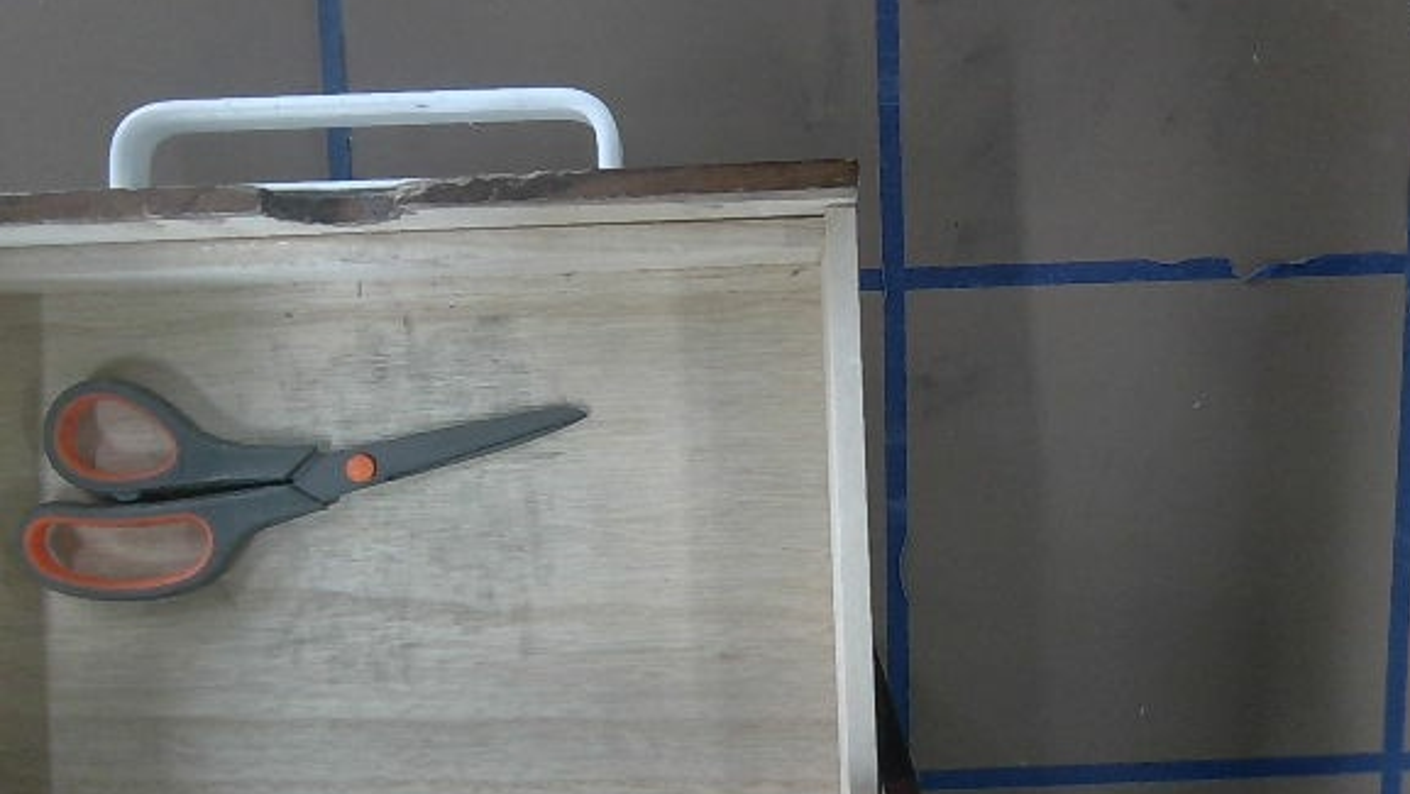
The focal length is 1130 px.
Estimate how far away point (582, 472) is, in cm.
40.6
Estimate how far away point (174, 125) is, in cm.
37.5
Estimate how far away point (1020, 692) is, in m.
0.533
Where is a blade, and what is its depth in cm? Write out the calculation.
Position in the image: (333, 472)
Endpoints: (295, 485), (565, 406)
Span in pixels = sqrt((565 - 295)^2 + (485 - 406)^2) = 281 px
Actual span ≈ 9.9 cm
Distance from the camera = focal length * actual span / span in pixels = 1130 * 9.9 / 281 = 39.8 cm
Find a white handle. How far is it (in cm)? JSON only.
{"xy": [150, 125], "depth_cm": 37.3}
